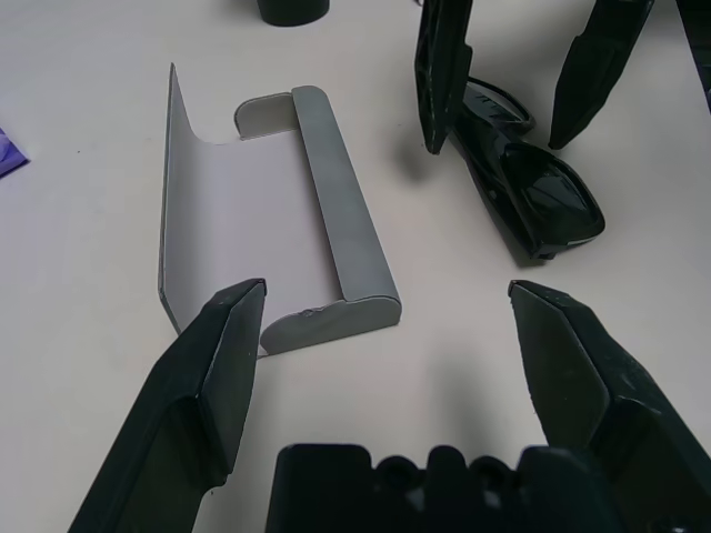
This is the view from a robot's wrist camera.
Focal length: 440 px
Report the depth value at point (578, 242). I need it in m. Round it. 0.19m.
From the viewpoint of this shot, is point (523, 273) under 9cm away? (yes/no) No.
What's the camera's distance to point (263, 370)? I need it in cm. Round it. 18cm.
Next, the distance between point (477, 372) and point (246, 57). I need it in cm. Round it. 29cm.
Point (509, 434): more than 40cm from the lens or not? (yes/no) No.
